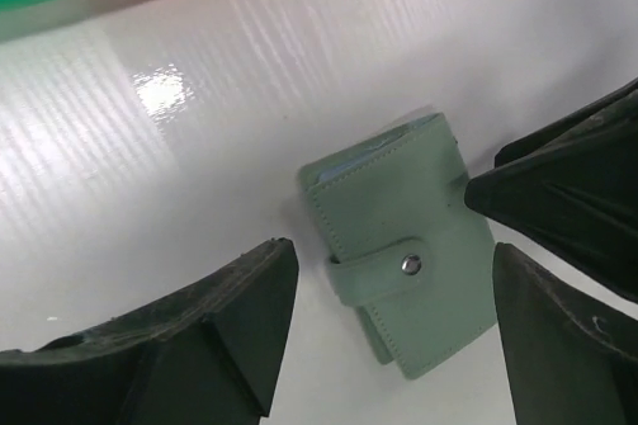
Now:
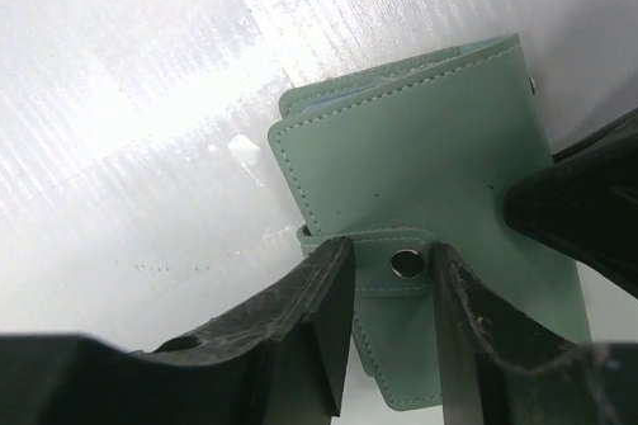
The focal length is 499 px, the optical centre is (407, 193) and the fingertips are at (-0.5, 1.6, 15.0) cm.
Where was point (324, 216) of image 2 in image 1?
[349, 247]
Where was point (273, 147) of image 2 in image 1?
[309, 205]
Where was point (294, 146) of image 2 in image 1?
[326, 200]
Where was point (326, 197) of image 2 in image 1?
[350, 232]
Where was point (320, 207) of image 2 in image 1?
[346, 241]
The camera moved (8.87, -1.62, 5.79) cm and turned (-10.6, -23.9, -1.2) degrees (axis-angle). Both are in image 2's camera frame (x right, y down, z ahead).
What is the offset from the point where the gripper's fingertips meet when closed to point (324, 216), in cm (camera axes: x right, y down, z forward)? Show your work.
Same point in image 1: (349, 247)
Lens distortion: small
Corrected for the turn = (349, 247) rotated by (10.6, 23.9, 1.2) degrees = (562, 154)
Parallax in x = 562 − 324 = 238 px
Pixels from centre = 562 − 407 = 155 px
Depth = (focal length × move right − pixels from centre × move ahead) ÷ parallax = (499 × 8.87 − 155 × 5.79) ÷ 238 = (4426.13 − 897.45) ÷ 238 = 3528.68 ÷ 238 = 14.8 cm
Right of the camera = (x − centre x) × depth ÷ focal length = (324 − 407) × 14.8 ÷ 499 = -2.5 cm
Down from the camera = (y − centre y) × depth ÷ focal length = (216 − 193) × 14.8 ÷ 499 = 0.7 cm
From the fingertips = (right, down, depth) − fingertips = (-2.5, 0.7, 14.8) − (-0.5, 1.6, 15.0) = (-2.0, -0.9, -0.2) cm
If I closed now, would that point be between the fingertips? maybe
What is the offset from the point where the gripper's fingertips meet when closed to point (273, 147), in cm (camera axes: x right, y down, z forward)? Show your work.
Same point in image 1: (309, 205)
Lens distortion: small
Corrected for the turn = (309, 205) rotated by (10.6, 23.9, 1.2) degrees = (522, 111)
Parallax in x = 522 − 273 = 249 px
Pixels from centre = 522 − 407 = 115 px
Depth = (focal length × move right − pixels from centre × move ahead) ÷ parallax = (499 × 8.87 − 115 × 5.79) ÷ 249 = (4426.13 − 665.85) ÷ 249 = 3760.28 ÷ 249 = 15.1 cm
Right of the camera = (x − centre x) × depth ÷ focal length = (273 − 407) × 15.1 ÷ 499 = -4.1 cm
Down from the camera = (y − centre y) × depth ÷ focal length = (147 − 193) × 15.1 ÷ 499 = -1.4 cm
From the fingertips = (right, down, depth) − fingertips = (-4.1, -1.4, 15.1) − (-0.5, 1.6, 15.0) = (-3.6, -3.0, 0.1) cm
If I closed now, would that point be between the fingertips? no
